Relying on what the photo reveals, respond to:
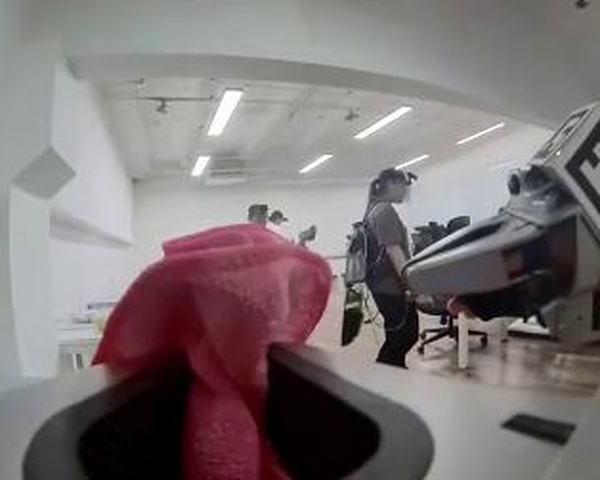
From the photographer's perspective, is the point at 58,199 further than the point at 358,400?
Yes

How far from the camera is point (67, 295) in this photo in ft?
5.54

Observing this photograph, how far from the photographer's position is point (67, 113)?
924 millimetres

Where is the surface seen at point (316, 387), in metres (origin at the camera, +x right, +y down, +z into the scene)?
(0.006, 0.040, 0.077)

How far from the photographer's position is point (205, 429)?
8.1 cm

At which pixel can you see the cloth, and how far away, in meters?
(230, 394), 0.087 meters

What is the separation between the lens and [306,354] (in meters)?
0.09

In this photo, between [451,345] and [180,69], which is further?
[451,345]

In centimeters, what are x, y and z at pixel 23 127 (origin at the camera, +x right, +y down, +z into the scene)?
(-101.2, -41.5, 70.0)

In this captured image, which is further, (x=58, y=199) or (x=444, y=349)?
(x=444, y=349)

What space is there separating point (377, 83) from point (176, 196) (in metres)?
3.81

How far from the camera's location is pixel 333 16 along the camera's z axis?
5.027 ft

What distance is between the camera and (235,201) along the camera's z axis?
5049 mm

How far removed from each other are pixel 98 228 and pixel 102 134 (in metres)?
1.16

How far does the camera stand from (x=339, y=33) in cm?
154.0

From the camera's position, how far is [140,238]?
13.931 ft

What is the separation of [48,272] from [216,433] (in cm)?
145.6

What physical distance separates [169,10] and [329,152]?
3.97 m
